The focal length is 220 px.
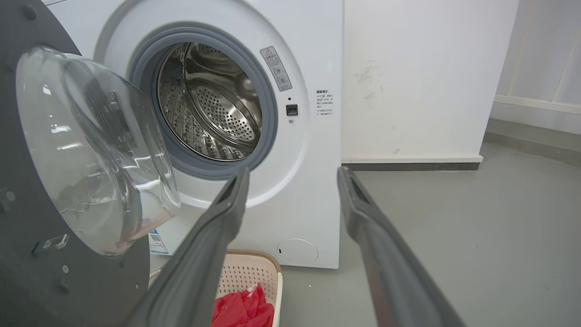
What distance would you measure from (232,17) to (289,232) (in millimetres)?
497

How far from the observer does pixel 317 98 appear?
417 mm

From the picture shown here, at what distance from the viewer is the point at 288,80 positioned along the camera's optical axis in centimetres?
42.8

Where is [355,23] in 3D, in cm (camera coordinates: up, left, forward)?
(54.1, -26.2, 86.0)

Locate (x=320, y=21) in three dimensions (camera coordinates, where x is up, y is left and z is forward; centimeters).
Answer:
(22.8, -5.2, 35.9)

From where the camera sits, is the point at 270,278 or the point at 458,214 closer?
the point at 270,278

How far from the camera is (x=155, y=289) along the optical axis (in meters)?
0.06

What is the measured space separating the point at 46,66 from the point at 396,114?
1.07m

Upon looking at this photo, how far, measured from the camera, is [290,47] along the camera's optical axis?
383 mm

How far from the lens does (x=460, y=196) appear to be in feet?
2.96

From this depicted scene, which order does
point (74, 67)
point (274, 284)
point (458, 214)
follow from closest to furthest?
1. point (74, 67)
2. point (274, 284)
3. point (458, 214)

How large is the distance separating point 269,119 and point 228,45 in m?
0.16

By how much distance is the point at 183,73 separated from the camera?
0.83 metres

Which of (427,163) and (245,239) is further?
(427,163)

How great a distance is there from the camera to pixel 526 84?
106.3 centimetres

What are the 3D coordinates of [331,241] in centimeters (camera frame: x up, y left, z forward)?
(-20.5, -11.5, 59.0)

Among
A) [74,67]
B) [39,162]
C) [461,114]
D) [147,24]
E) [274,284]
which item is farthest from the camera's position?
[461,114]

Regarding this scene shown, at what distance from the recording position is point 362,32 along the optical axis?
86.9cm

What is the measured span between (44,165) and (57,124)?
0.143ft

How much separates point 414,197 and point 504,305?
45.8cm

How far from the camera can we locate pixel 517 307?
0.52 metres

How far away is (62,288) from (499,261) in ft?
3.12

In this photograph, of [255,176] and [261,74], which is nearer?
[261,74]
